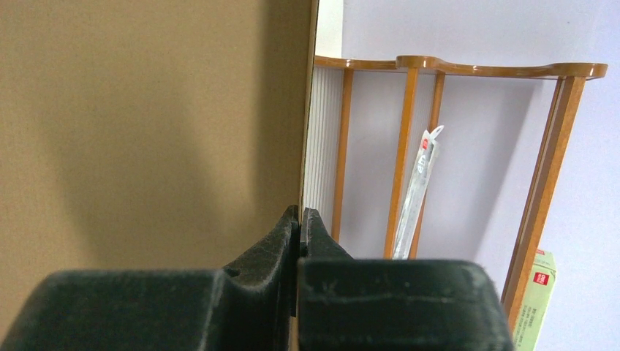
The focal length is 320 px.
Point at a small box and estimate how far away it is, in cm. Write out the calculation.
Location: (539, 289)
Opposite edges: (523, 298), (547, 305)
Size in the image = sqrt((547 - 523)^2 + (305 - 298)^2) = 25 px
Physical size: about 2.6 cm
Depth = focal length * physical size / size in the image = 320 * 2.6 / 25 = 33.3 cm
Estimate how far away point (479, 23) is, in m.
0.385
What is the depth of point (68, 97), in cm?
16.4
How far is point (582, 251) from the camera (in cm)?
39.2
